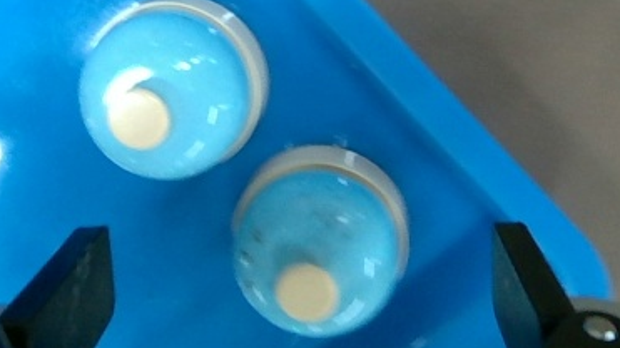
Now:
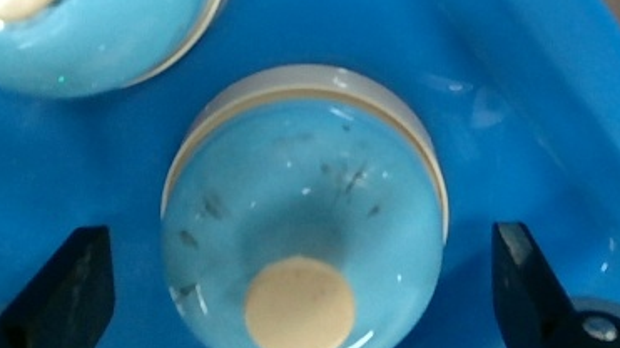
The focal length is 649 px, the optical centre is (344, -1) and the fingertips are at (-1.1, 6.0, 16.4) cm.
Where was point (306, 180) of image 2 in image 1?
[308, 220]
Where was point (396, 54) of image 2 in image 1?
[368, 134]
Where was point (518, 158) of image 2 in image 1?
[451, 195]
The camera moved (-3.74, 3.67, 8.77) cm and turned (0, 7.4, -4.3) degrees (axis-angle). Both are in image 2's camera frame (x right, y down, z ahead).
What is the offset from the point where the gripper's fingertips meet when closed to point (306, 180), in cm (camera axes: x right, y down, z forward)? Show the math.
In image 1: (308, 220)
Lens distortion: small
Corrected for the turn = (308, 220) rotated by (0, -7.4, 4.3) degrees = (206, 217)
Shift in x = 206 − 306 = -100 px
Pixels from centre = 206 − 344 = -138 px
Depth = (focal length × move right − pixels from centre × move ahead) / shift = (649 × (-3.74) − (-138) × 8.77) / (-100) = (-2427.26 − (-1210.26)) / (-100) = -1217 / (-100) = 12.2 cm
Right of the camera = (x − centre x) × depth / focal length = (306 − 344) × 12.2 / 649 = -0.7 cm
Down from the camera = (y − centre y) × depth / focal length = (180 − (-1)) × 12.2 / 649 = 3.4 cm
From the fingertips = (right, down, depth) − fingertips = (-0.7, 3.4, 12.2) − (-1.1, 6.0, 16.4) = (0.4, -2.6, -4.2) cm
Would closing now pinch that exact spot? no
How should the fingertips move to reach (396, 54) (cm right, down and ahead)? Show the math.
In image 1: (368, 134)
Lens distortion: small
Corrected for the turn = (368, 134) rotated by (0, -7.4, 4.3) degrees = (274, 133)
Shift in x = 274 − 396 = -122 px
Pixels from centre = 274 − 344 = -70 px
Depth = (focal length × move right − pixels from centre × move ahead) / shift = (649 × (-3.74) − (-70) × 8.77) / (-122) = (-2427.26 − (-613.9)) / (-122) = -1813.36 / (-122) = 14.9 cm
Right of the camera = (x − centre x) × depth / focal length = (396 − 344) × 14.9 / 649 = 1.2 cm
Down from the camera = (y − centre y) × depth / focal length = (54 − (-1)) × 14.9 / 649 = 1.3 cm
From the fingertips = (right, down, depth) − fingertips = (1.2, 1.3, 14.9) − (-1.1, 6.0, 16.4) = (2.3, -4.7, -1.5) cm
Would closing now pinch that exact spot? no
